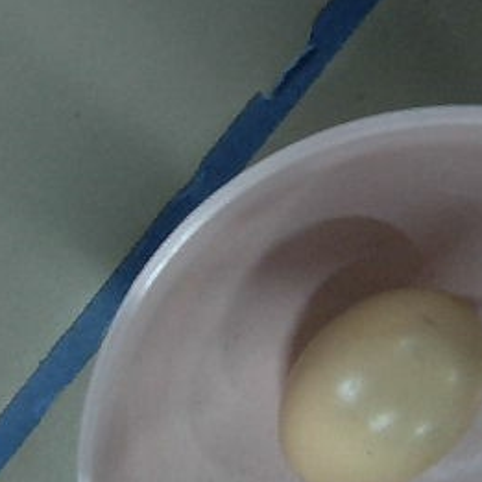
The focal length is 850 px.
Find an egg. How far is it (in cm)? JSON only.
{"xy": [383, 392], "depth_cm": 19.3}
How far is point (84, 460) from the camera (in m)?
0.166
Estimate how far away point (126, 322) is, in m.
0.161
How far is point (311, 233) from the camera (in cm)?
20.6
